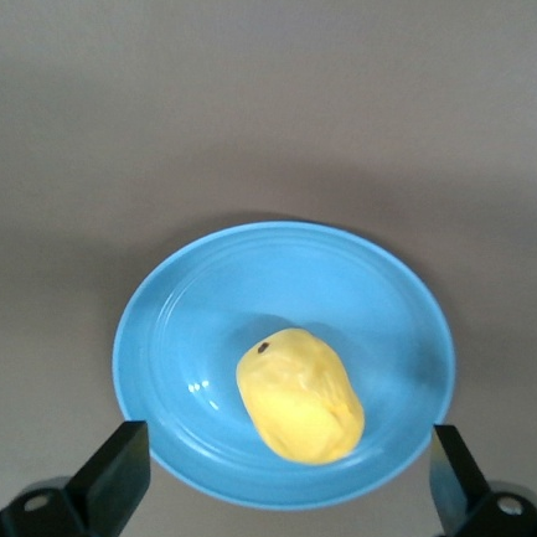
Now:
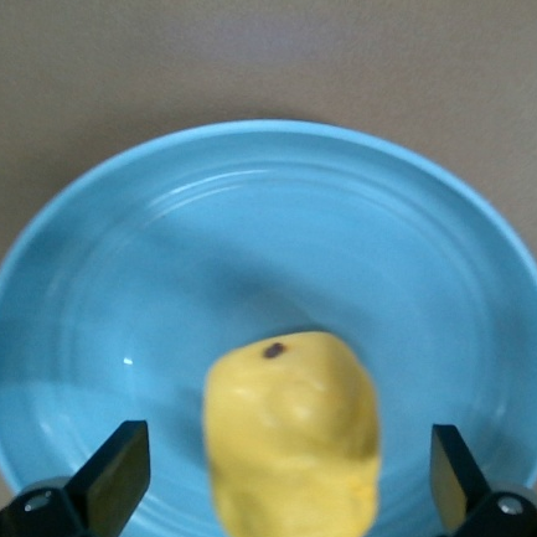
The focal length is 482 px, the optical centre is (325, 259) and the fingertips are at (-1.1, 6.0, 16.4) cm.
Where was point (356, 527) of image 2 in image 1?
[341, 430]
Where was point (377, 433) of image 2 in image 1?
[342, 382]
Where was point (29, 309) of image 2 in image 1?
[133, 363]
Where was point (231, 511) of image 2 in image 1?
[270, 438]
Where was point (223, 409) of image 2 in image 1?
[247, 387]
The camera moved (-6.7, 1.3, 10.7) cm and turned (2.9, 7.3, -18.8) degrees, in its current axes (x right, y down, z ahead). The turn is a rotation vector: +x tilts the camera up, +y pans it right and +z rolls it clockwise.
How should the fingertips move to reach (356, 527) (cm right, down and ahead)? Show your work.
Match in image 1: (341, 430)
Lens distortion: small
With the camera's turn undone = (341, 430) rotated by (-2.9, -7.3, 18.8) degrees = (218, 445)
Parallax in x = 218 - 356 = -138 px
Pixels from centre = 218 - 325 = -107 px
Depth = (focal length * move right - pixels from centre * move ahead) / parallax = (482 * (-6.7) - (-107) * 10.7) / (-138) = (-3229.4 - (-1144.9)) / (-138) = -2084.5 / (-138) = 15.1 cm
Right of the camera = (x - centre x) * depth / focal length = (356 - 325) * 15.1 / 482 = 1.0 cm
Down from the camera = (y - centre y) * depth / focal length = (527 - 259) * 15.1 / 482 = 8.4 cm
From the fingertips = (right, down, depth) - fingertips = (1.0, 8.4, 15.1) - (-1.1, 6.0, 16.4) = (2.1, 2.4, -1.3) cm
Between the fingers? no
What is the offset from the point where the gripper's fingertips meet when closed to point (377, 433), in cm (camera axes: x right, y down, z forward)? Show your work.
Match in image 1: (342, 382)
Lens distortion: small
With the camera's turn undone = (342, 382) rotated by (-2.9, -7.3, 18.8) degrees = (236, 398)
Parallax in x = 236 - 377 = -141 px
Pixels from centre = 236 - 325 = -89 px
Depth = (focal length * move right - pixels from centre * move ahead) / parallax = (482 * (-6.7) - (-89) * 10.7) / (-141) = (-3229.4 - (-952.3)) / (-141) = -2277.1 / (-141) = 16.1 cm
Right of the camera = (x - centre x) * depth / focal length = (377 - 325) * 16.1 / 482 = 1.7 cm
Down from the camera = (y - centre y) * depth / focal length = (433 - 259) * 16.1 / 482 = 5.8 cm
From the fingertips = (right, down, depth) - fingertips = (1.7, 5.8, 16.1) - (-1.1, 6.0, 16.4) = (2.8, -0.2, -0.3) cm
Between the fingers? maybe
